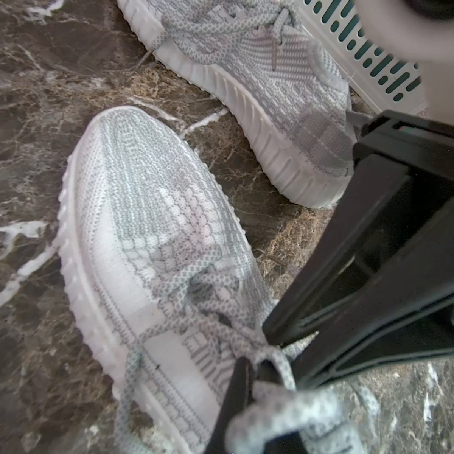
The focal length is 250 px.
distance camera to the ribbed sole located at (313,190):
18.5 centimetres.
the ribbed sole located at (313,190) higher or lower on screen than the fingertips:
Higher.
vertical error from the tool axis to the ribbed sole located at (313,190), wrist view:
Up by 2.6 centimetres.
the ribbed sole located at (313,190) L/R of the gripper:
Right.
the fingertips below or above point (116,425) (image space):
Above.
